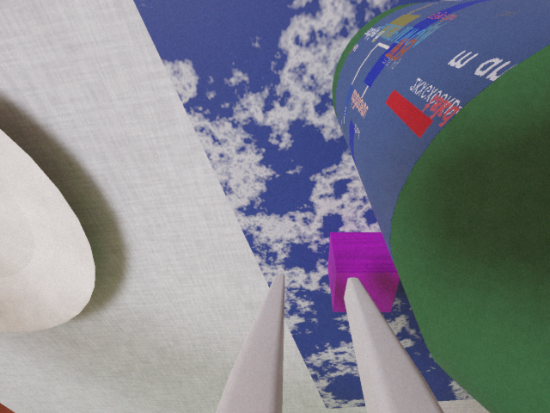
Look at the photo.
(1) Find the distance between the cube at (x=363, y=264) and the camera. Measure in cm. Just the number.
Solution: 16.4
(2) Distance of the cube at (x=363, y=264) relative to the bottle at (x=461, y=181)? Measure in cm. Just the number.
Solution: 13.6
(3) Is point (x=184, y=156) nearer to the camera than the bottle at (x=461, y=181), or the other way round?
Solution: bottle at (x=461, y=181)
